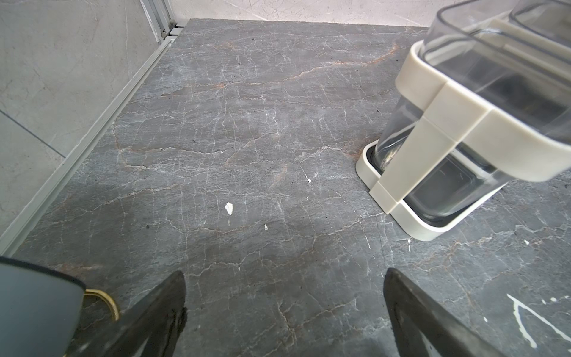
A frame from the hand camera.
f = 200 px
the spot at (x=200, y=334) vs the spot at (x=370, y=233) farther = the spot at (x=370, y=233)
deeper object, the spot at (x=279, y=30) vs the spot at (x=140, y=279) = the spot at (x=279, y=30)
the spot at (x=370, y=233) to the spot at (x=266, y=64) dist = 23.7 cm
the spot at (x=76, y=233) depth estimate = 15.3 cm
